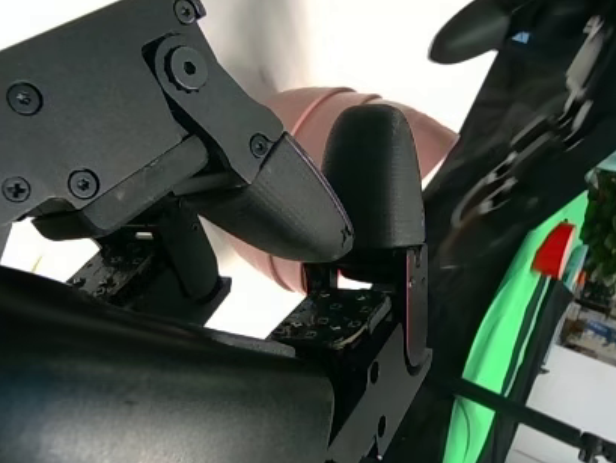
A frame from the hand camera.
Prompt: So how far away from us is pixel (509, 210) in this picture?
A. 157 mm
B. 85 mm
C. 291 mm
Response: C

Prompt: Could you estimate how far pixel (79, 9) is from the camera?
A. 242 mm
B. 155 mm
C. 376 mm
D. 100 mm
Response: A

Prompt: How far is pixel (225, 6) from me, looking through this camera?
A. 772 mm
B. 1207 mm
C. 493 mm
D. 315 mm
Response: D

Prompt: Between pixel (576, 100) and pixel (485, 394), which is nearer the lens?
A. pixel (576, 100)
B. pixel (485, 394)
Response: A

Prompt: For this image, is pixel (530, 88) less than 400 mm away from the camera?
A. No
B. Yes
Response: A

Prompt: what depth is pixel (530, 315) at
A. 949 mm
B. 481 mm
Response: A

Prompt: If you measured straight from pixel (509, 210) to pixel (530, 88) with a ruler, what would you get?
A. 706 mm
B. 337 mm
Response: A

